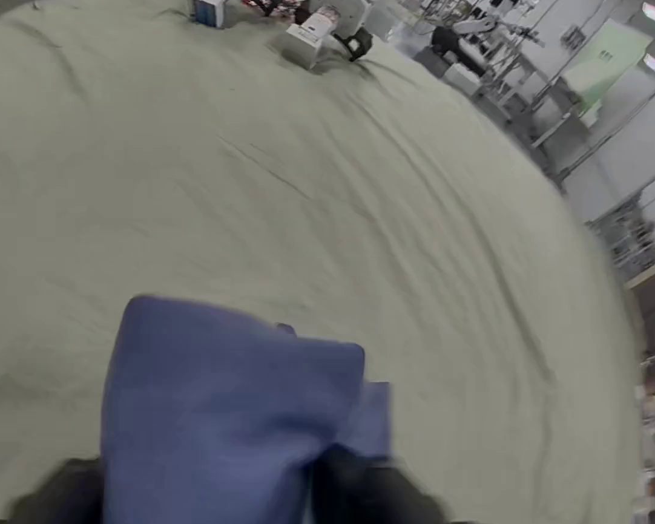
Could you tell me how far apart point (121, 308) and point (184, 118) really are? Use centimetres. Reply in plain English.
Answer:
That's roughly 20.1 centimeters.
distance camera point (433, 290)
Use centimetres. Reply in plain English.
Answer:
About 33.6 centimeters.
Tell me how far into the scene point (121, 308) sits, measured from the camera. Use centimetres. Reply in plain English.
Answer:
The camera is 17.9 centimeters from point (121, 308).
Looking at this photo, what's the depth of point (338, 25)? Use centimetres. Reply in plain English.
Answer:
About 52.1 centimeters.
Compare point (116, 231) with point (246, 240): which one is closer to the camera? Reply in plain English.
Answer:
Point (116, 231), by the look of it.
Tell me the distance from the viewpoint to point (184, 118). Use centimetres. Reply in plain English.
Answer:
That's 28.9 centimeters.
